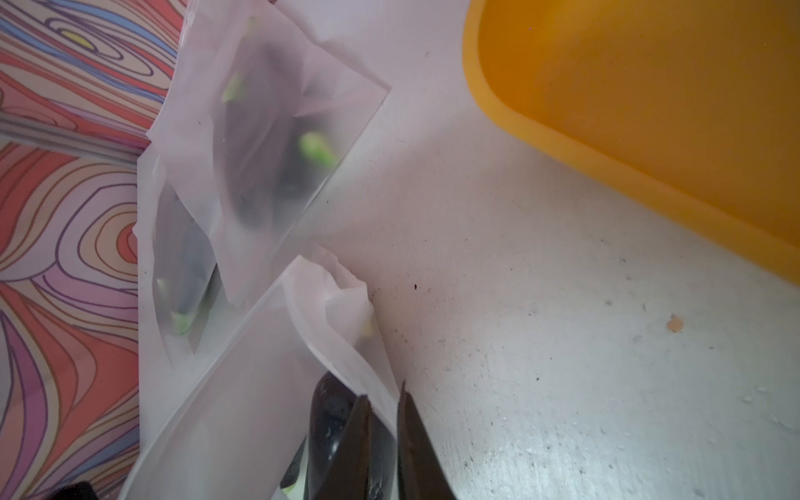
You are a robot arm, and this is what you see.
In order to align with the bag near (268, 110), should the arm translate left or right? Hmm, left.
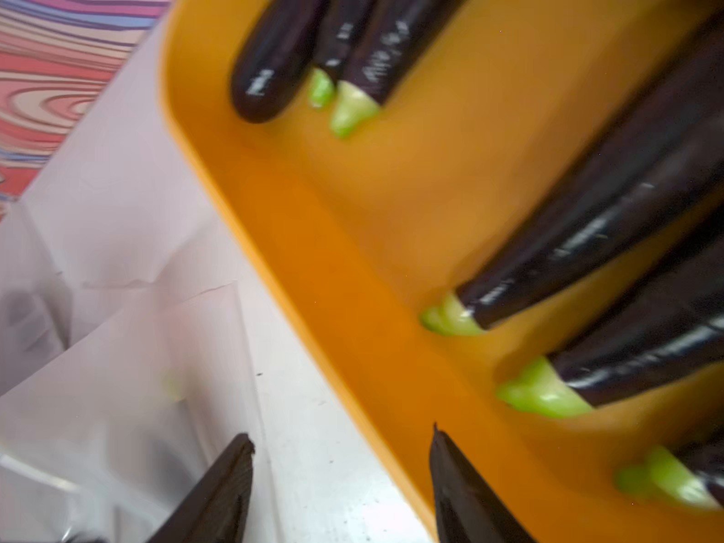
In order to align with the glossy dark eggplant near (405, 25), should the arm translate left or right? Hmm, right.
